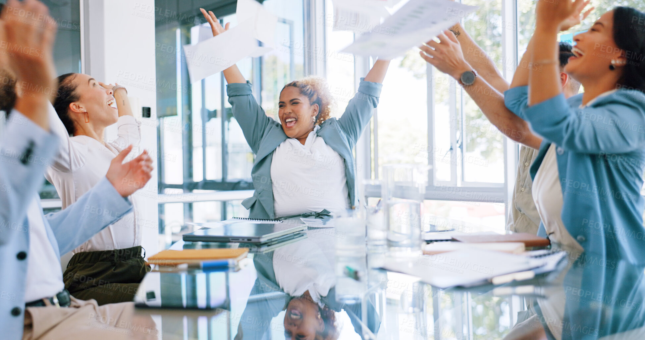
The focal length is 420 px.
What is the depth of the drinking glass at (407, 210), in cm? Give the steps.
Edges: (405, 164), (401, 257)
True span ≈ 21.5 cm
Apparent span = sqrt((405 - 401)^2 + (257 - 164)^2) = 93 px
Distance from the camera = focal length * true span / apparent span = 420 * 21.5 / 93 = 97.1 cm
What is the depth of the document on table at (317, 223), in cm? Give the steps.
Edges: (300, 220), (334, 221)
True span ≈ 13.2 cm
Apparent span = sqrt((334 - 300)^2 + (221 - 220)^2) = 34 px
Distance from the camera = focal length * true span / apparent span = 420 * 13.2 / 34 = 163.1 cm
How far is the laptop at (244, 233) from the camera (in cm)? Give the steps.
Edges: (183, 239), (306, 225)
True span ≈ 36.6 cm
Apparent span = sqrt((306 - 183)^2 + (239 - 225)^2) = 124 px
Distance from the camera = focal length * true span / apparent span = 420 * 36.6 / 124 = 124.0 cm
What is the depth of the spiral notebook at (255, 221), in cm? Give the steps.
Edges: (220, 221), (282, 220)
True span ≈ 23.9 cm
Apparent span = sqrt((282 - 220)^2 + (221 - 220)^2) = 62 px
Distance from the camera = focal length * true span / apparent span = 420 * 23.9 / 62 = 161.9 cm
